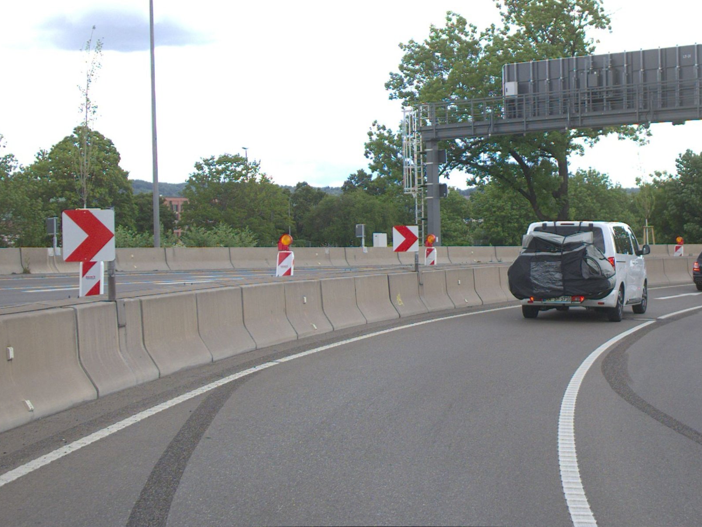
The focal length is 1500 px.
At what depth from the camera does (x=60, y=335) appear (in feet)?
41.8

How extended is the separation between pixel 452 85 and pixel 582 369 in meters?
57.9

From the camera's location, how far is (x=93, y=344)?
1379 cm

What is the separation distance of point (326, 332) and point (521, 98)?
135ft

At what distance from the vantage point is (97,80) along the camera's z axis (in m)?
48.2

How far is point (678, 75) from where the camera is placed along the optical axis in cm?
5827

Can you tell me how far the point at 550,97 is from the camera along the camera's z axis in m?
61.2

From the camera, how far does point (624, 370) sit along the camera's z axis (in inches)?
714

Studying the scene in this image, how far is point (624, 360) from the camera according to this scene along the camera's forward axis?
19584 mm

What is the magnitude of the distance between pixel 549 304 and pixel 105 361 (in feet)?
45.0

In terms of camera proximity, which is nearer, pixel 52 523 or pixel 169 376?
pixel 52 523

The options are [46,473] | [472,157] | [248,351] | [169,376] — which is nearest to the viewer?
[46,473]

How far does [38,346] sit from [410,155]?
67323mm

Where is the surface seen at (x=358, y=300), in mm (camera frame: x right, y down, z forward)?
(118, 604, 24623)

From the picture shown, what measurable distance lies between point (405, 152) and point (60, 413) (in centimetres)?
6647

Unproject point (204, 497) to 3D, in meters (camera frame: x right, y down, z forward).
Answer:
(-0.86, 1.37, 8.89)

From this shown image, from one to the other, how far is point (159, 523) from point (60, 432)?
356cm

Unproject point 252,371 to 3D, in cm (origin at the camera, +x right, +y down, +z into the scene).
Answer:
(-109, 119, 1670)

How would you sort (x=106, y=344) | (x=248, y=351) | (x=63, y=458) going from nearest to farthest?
1. (x=63, y=458)
2. (x=106, y=344)
3. (x=248, y=351)

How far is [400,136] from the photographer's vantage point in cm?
7722

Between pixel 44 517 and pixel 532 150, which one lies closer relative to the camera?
pixel 44 517

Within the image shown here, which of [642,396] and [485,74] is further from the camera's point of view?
[485,74]

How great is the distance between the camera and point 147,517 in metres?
8.20
